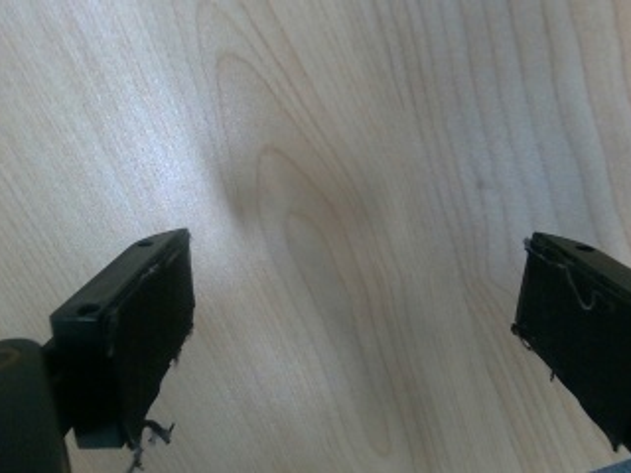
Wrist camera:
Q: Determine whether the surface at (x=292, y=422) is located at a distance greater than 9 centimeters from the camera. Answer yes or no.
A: yes
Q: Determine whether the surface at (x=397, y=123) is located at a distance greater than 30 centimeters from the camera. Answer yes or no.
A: no
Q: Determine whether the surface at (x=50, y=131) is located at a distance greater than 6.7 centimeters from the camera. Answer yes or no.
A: yes
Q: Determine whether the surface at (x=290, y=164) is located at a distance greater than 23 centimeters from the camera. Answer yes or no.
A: no
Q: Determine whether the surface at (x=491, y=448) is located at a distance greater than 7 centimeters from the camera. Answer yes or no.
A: yes
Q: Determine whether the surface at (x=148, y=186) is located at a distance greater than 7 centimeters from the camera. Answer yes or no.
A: yes
